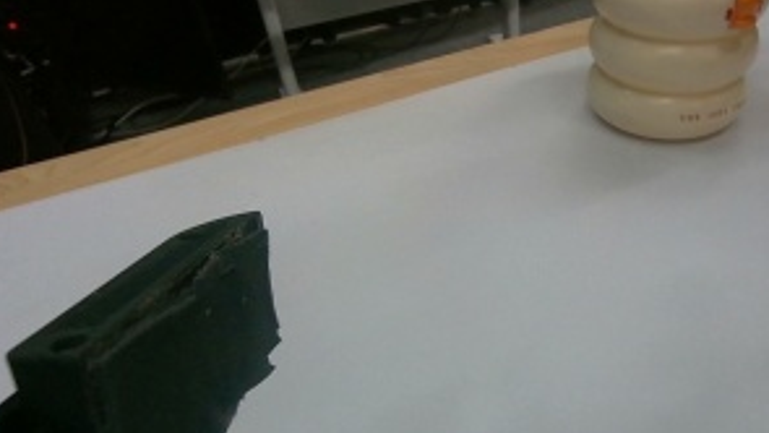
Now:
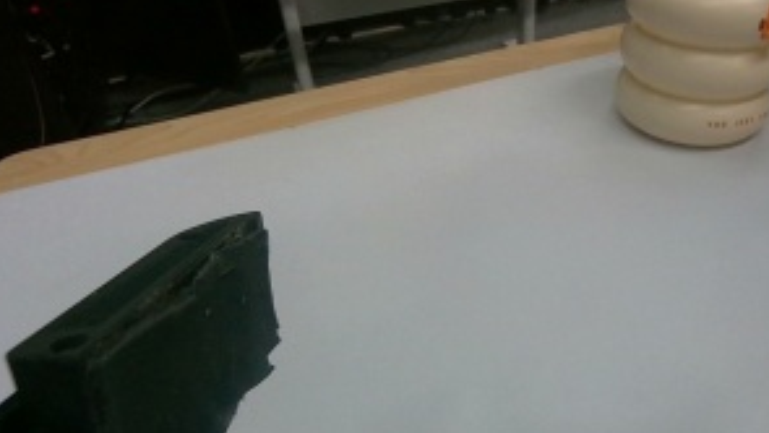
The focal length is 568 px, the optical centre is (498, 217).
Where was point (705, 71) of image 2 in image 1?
[674, 64]
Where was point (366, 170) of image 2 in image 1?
[335, 181]
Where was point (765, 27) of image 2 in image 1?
[732, 16]
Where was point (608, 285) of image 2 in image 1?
[581, 289]
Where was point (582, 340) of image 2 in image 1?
[553, 348]
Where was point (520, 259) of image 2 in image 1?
[490, 266]
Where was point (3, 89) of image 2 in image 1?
out of view
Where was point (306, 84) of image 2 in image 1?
[291, 89]
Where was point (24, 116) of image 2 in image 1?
[5, 134]
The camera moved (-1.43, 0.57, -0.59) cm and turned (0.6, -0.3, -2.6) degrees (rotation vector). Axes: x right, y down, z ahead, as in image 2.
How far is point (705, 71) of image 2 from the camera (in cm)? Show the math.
Match in image 1: (674, 64)
Lens distortion: small
With the camera's turn undone = (674, 64) rotated by (-0.6, 0.3, 2.6) degrees = (683, 78)
Shift in x = 683 - 705 = -22 px
Pixels from centre = 683 - 498 = 185 px
Depth = (focal length * move right - pixels from centre * move ahead) / shift = (568 * (-1.43) - 185 * (-0.59)) / (-22) = (-812.24 - (-109.15)) / (-22) = -703.09 / (-22) = 32.0 cm
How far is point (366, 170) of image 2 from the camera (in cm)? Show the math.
Match in image 1: (335, 181)
Lens distortion: small
With the camera's turn undone = (335, 181) rotated by (-0.6, 0.3, 2.6) degrees = (340, 180)
Shift in x = 340 - 366 = -26 px
Pixels from centre = 340 - 498 = -158 px
Depth = (focal length * move right - pixels from centre * move ahead) / shift = (568 * (-1.43) - (-158) * (-0.59)) / (-26) = (-812.24 - 93.22) / (-26) = -905.46 / (-26) = 34.8 cm
